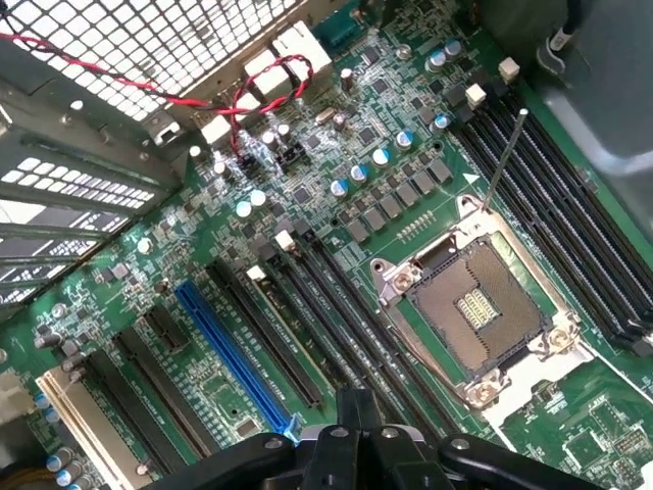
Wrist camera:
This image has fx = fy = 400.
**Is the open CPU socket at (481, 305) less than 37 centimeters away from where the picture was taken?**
Yes.

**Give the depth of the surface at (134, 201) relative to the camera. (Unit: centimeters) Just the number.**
19.4

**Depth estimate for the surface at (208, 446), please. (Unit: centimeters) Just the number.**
21.1

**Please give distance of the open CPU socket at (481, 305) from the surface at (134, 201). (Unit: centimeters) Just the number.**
18.3

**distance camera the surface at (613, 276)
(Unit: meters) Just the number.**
0.202

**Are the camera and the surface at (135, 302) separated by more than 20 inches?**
No.

